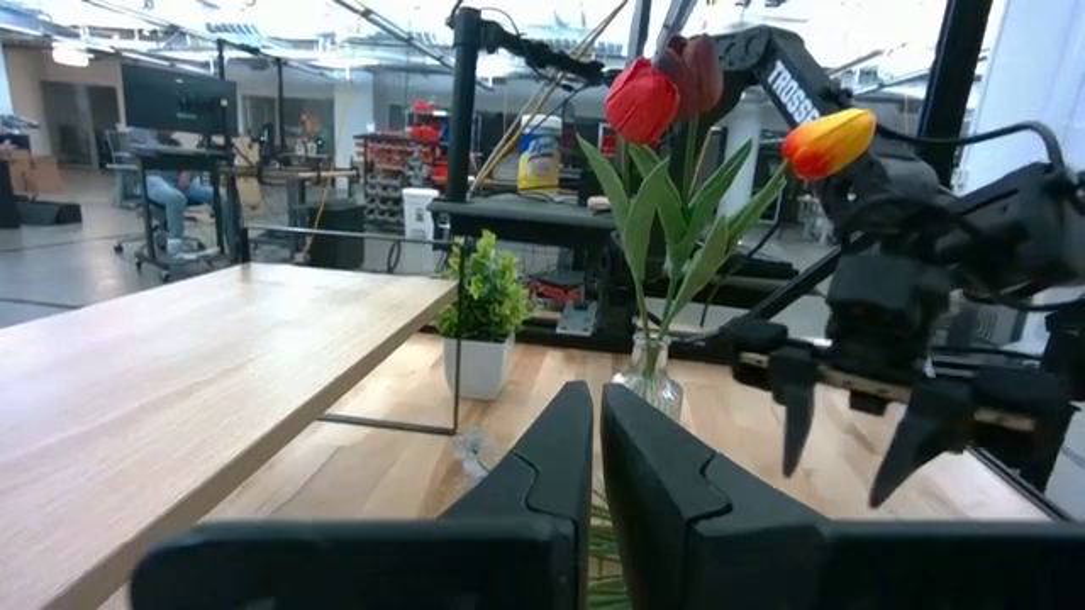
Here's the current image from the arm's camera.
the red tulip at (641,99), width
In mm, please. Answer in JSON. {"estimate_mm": 41}
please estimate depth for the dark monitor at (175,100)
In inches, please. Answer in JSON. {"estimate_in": 131.9}
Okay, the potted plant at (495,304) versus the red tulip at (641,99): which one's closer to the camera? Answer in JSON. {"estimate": "red tulip"}
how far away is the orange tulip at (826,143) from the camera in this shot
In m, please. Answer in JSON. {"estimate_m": 0.330}
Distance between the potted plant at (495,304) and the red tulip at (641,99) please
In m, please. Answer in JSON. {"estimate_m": 0.325}
